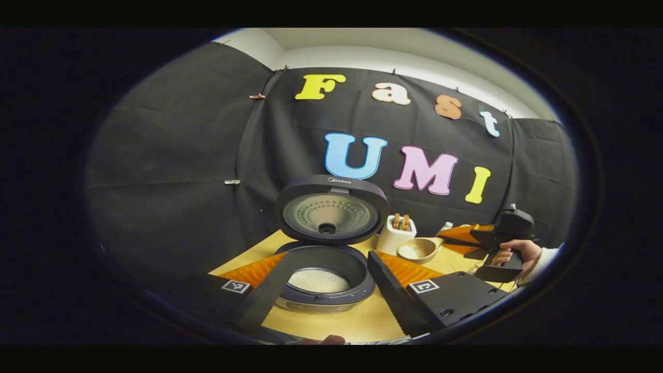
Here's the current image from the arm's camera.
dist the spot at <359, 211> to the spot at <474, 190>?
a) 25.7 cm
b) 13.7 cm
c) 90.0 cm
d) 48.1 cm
c) 90.0 cm
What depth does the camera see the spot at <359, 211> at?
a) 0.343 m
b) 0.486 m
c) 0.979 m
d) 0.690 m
a) 0.343 m
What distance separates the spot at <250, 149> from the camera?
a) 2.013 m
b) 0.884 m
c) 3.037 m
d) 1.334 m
b) 0.884 m
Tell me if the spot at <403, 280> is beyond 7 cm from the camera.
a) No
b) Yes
b) Yes
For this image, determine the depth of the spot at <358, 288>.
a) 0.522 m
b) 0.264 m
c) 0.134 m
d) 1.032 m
b) 0.264 m
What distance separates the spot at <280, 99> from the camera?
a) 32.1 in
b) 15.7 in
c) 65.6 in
a) 32.1 in
